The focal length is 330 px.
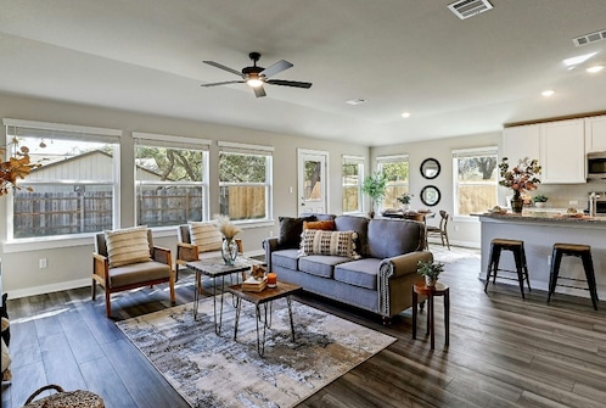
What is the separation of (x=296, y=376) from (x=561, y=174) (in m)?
5.73

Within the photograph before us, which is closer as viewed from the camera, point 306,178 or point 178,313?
point 178,313

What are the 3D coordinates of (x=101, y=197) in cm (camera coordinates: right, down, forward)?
(-295, -10, 488)

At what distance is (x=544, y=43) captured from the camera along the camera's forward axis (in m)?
3.22

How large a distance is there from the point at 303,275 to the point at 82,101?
380 cm

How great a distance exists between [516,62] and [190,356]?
4.52 metres

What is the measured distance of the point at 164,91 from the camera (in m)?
4.50

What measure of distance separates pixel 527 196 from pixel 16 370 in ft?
24.3

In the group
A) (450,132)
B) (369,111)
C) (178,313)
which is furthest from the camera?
(450,132)

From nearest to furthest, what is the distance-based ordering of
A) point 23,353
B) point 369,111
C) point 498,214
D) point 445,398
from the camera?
point 445,398 → point 23,353 → point 498,214 → point 369,111

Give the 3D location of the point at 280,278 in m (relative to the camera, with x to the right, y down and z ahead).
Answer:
(-0.30, 0.97, 4.49)

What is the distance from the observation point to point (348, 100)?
5404mm

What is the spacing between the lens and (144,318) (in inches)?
140

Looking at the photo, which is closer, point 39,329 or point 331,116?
point 39,329

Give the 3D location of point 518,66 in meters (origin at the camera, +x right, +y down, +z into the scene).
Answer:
(2.56, -1.64, 3.86)

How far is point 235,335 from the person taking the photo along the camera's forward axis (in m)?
3.08

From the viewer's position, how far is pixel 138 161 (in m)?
5.15

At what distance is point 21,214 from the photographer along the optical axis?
4292mm

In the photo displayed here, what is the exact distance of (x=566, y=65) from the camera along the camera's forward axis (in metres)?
3.85

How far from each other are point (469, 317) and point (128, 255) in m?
3.90

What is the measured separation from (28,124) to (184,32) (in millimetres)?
2742

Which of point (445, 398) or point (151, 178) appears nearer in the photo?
point (445, 398)

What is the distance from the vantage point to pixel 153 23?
2776 millimetres
